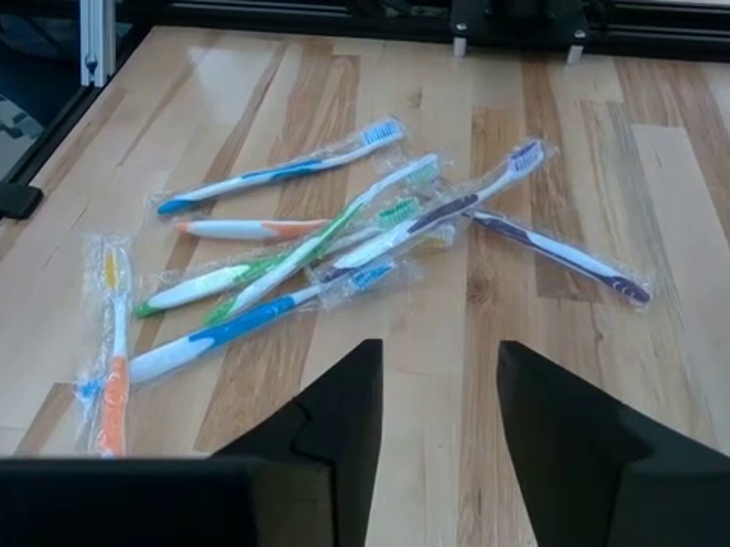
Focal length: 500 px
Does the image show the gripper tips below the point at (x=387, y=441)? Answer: No.
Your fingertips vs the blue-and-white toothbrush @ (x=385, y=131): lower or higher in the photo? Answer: In the photo, the fingertips appear lower than the blue-and-white toothbrush @ (x=385, y=131).
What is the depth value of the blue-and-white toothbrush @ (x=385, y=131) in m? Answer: 0.377 m from the camera.
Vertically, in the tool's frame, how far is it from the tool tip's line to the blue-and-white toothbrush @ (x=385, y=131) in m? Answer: Moving 0.026 m up aligns it.
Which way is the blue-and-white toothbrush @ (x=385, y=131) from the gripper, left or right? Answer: The blue-and-white toothbrush @ (x=385, y=131)? left.
